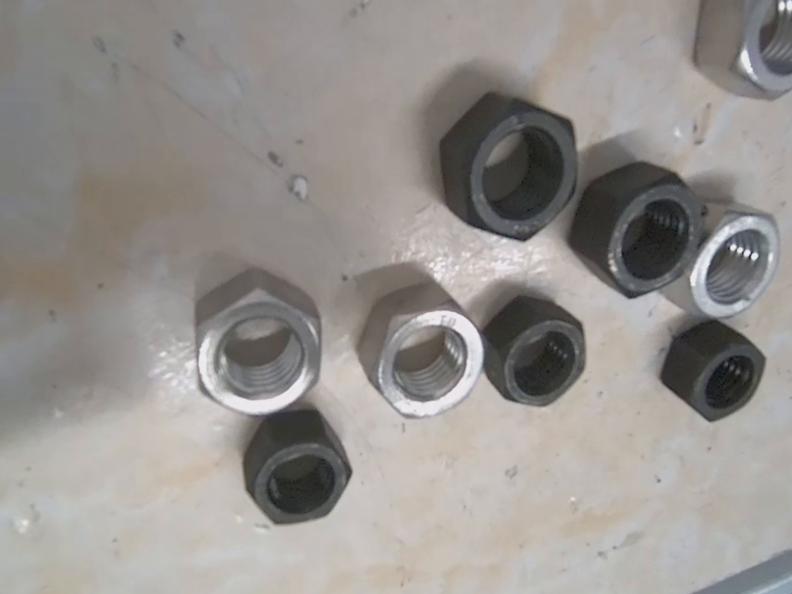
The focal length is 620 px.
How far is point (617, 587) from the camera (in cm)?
19.3
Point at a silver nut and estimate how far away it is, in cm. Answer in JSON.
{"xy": [770, 20], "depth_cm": 12.8}
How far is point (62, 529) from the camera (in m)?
0.134
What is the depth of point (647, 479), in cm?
17.8
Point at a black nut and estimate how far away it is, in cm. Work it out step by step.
Position in the image: (523, 167)
Endpoints: (441, 142), (576, 191)
Size in the image = sqrt((576 - 441)^2 + (191 - 142)^2) = 144 px
True size: about 2.8 cm
Depth = focal length * true size / size in the image = 620 * 2.8 / 144 = 12.1 cm
